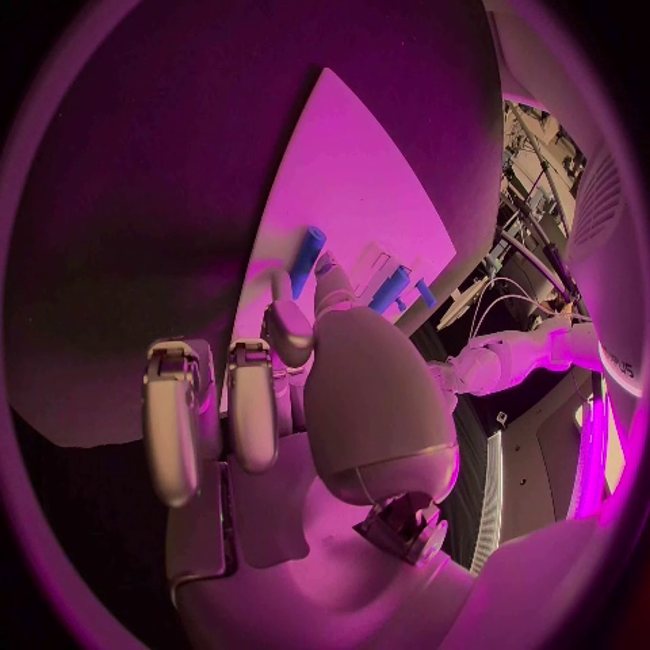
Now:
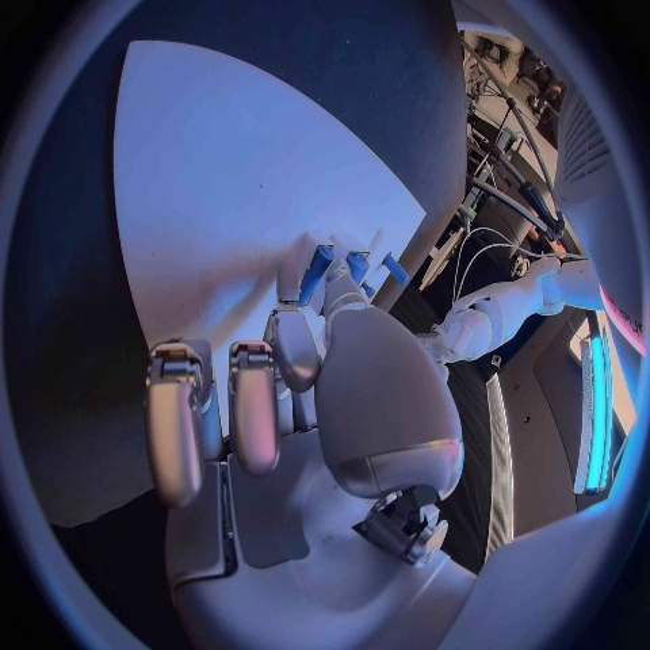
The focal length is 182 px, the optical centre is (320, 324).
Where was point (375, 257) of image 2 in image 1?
[414, 277]
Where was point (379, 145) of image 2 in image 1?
[433, 189]
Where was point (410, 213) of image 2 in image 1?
[443, 248]
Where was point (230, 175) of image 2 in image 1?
[348, 180]
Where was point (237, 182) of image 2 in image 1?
[350, 186]
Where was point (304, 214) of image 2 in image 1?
[377, 224]
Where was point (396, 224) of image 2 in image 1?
[432, 253]
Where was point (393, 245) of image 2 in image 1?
[426, 272]
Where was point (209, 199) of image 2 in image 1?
[332, 189]
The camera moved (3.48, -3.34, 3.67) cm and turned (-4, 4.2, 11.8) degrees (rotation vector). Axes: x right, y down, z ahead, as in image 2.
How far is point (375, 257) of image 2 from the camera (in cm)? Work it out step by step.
In image 1: (414, 277)
Lens distortion: too large to triangulate
Depth ≈ 23.0 cm
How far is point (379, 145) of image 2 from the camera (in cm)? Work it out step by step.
In image 1: (433, 189)
Lens distortion: too large to triangulate
Depth ≈ 11.3 cm
